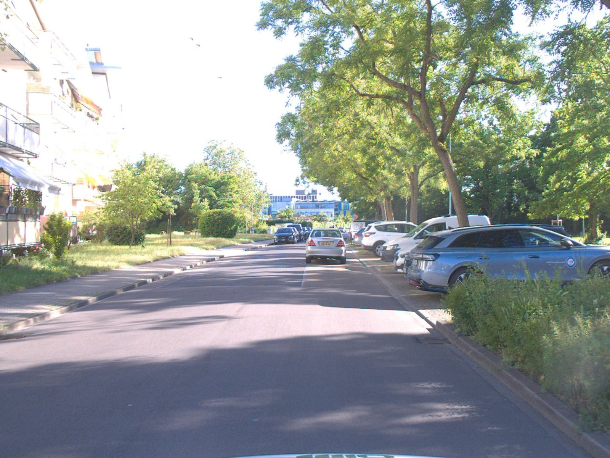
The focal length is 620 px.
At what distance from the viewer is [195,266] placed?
84.9 feet

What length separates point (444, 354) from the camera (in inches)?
319

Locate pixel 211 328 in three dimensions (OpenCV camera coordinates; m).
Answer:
(-1.48, 1.50, 9.82)

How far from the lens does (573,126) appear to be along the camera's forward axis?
372 inches

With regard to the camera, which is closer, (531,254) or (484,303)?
(484,303)

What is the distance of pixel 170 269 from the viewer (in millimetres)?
24009

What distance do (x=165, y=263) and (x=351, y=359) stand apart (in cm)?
2117

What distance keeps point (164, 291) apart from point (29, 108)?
17.0 metres

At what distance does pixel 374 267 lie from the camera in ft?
81.1

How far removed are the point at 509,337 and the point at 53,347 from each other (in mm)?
6083

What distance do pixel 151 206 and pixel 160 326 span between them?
2565 centimetres

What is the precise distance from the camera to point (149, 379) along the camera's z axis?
6442 mm

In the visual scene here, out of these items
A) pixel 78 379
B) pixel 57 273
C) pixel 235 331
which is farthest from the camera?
pixel 57 273

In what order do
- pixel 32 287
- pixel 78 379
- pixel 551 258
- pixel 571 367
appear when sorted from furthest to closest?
pixel 32 287 > pixel 551 258 > pixel 78 379 > pixel 571 367

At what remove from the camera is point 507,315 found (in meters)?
7.60

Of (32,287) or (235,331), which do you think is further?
(32,287)

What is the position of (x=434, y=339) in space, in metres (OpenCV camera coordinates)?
(1.97, 1.60, 9.36)

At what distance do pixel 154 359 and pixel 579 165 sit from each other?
102 ft

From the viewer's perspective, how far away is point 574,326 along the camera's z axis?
6.33 metres

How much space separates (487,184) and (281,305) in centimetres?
6222

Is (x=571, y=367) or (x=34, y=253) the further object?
(x=34, y=253)

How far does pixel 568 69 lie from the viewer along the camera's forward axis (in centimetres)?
941

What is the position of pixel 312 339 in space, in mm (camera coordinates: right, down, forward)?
(102, 1527, 8932)
